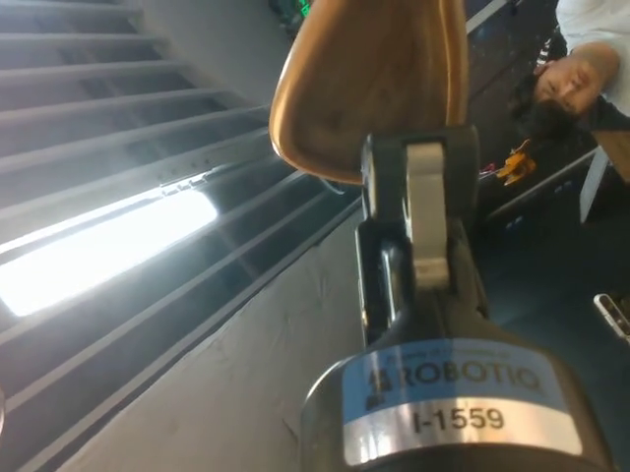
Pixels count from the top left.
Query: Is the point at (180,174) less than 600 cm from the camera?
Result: Yes.
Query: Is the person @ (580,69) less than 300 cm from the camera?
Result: Yes.
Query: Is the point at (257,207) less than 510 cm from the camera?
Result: Yes.
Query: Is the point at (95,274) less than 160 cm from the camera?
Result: No.
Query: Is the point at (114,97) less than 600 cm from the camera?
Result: Yes.
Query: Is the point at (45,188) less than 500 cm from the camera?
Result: Yes.
